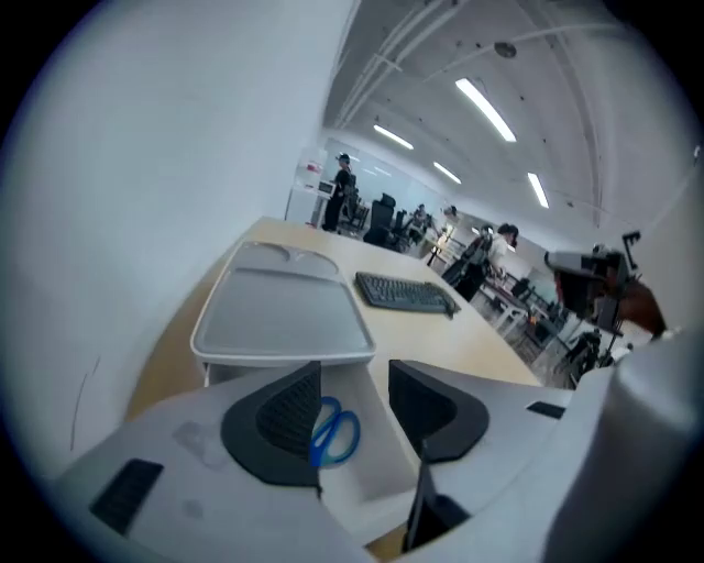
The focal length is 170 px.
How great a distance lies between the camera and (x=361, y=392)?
0.18 m

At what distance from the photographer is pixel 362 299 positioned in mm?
424

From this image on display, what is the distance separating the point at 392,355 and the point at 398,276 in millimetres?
417

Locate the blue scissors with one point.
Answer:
(332, 432)

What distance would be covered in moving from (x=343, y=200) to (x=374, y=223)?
54.14 inches

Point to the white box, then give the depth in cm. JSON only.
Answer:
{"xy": [281, 313], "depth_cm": 18.4}

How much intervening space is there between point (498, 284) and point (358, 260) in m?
2.38

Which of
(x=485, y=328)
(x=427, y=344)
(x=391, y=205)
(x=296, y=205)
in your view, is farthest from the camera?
(x=391, y=205)

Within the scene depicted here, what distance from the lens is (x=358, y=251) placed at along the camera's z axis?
0.74 meters

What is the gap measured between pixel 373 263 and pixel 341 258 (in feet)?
0.50

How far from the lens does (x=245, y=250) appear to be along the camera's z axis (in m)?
0.26

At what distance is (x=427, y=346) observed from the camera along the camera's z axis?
0.36 metres

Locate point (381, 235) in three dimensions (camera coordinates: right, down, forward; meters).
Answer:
(0.383, -0.664, 2.367)

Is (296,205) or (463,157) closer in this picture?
(296,205)

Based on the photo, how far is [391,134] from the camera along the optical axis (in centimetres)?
348.3

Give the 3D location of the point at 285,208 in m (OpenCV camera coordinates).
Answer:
(-0.735, -0.773, 1.607)

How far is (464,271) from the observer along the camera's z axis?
1.82 metres

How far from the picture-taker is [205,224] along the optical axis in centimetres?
23.9

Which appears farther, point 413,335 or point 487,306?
point 487,306
